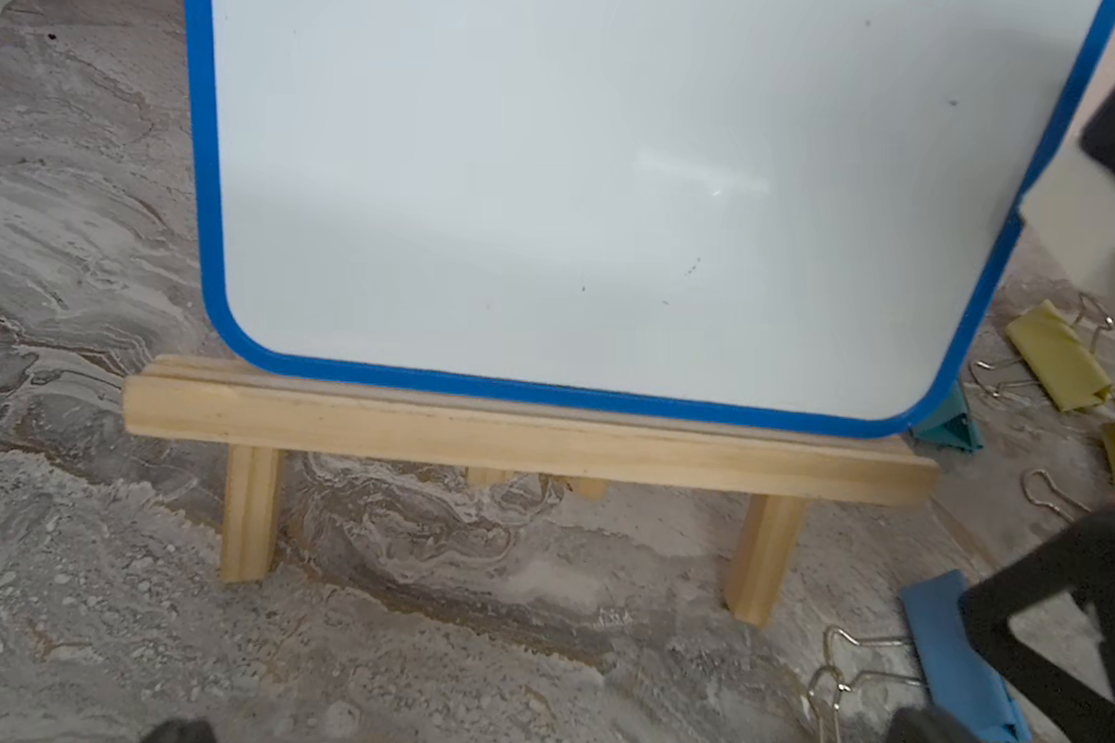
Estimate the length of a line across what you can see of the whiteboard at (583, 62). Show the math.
Physical size ≈ 20.8 cm
Edge pixels: (191, 62), (1092, 62)
Apparent size = 1092 − 191 = 901 px
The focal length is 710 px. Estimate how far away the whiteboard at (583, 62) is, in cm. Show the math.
Depth = focal length × physical size / apparent size = 710 × 20.8 / 901 = 16.4 cm
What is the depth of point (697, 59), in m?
0.164
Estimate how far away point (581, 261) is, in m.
0.182
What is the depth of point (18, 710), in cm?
20.0
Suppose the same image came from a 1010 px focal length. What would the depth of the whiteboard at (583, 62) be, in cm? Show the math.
Depth = focal length × physical size / apparent size = 1010 × 20.8 / 901 = 23.3 cm
